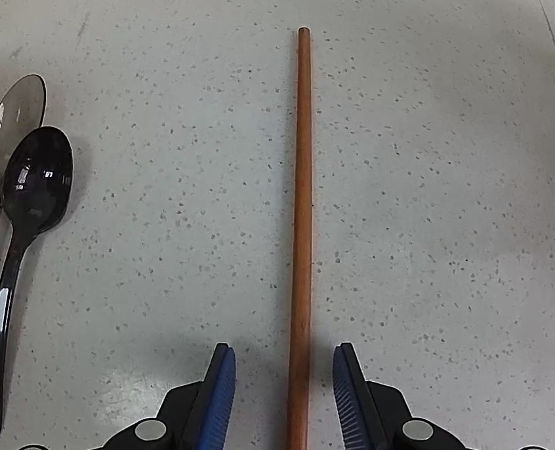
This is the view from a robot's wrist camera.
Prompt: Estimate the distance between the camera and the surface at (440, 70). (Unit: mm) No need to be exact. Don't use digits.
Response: one hundred sixty-two millimetres

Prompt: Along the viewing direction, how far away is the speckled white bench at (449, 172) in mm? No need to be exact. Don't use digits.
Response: one hundred forty-seven millimetres

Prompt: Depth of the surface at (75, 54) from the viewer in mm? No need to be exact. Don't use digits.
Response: one hundred sixty-nine millimetres

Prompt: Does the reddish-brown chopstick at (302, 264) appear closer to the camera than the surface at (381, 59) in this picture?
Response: yep

